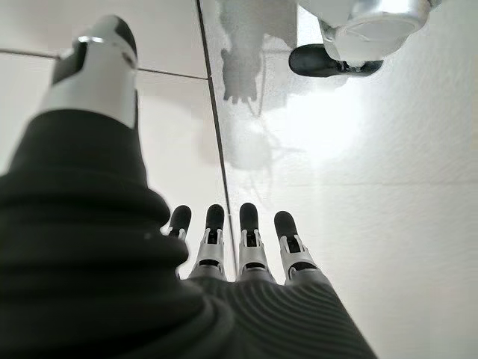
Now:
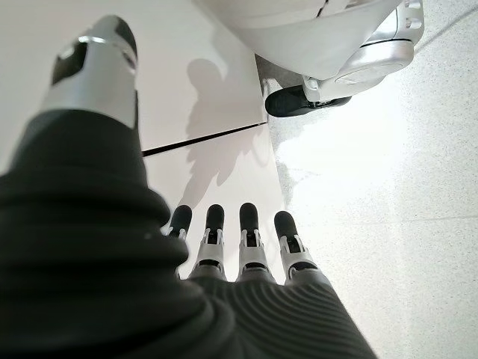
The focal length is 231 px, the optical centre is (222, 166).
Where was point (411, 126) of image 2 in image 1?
[335, 100]
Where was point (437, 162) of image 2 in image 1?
[353, 134]
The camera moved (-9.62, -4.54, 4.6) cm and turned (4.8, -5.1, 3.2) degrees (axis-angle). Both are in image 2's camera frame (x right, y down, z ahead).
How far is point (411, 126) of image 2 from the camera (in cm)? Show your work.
In image 1: (335, 100)
Lens distortion: too large to triangulate
Estimated depth ≈ 54.5 cm
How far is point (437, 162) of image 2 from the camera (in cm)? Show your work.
In image 1: (353, 134)
Lens distortion: too large to triangulate
Estimated depth ≈ 54.1 cm
